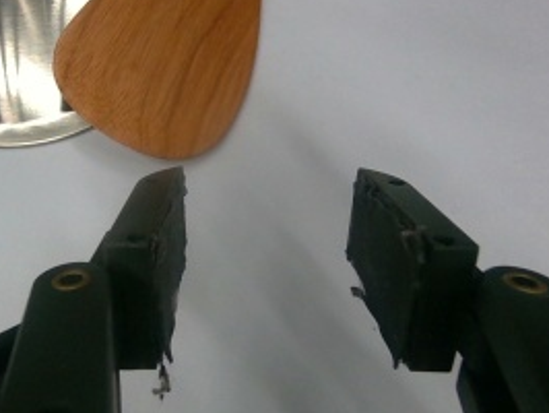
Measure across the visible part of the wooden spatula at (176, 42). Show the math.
Real size ≈ 7.9 cm
Endpoints: (65, 30), (254, 52)
Size in pixels = sqrt((254 - 65)^2 + (52 - 30)^2) = 190 px
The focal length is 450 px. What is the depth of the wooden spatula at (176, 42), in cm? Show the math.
Depth = focal length * real size / size in pixels = 450 * 7.9 / 190 = 18.7 cm
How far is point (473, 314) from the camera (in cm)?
6.9
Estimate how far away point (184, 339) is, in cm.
16.5
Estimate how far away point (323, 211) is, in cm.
18.3
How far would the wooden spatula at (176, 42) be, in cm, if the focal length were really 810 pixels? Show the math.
Depth = focal length * real size / size in pixels = 810 * 7.9 / 190 = 33.7 cm
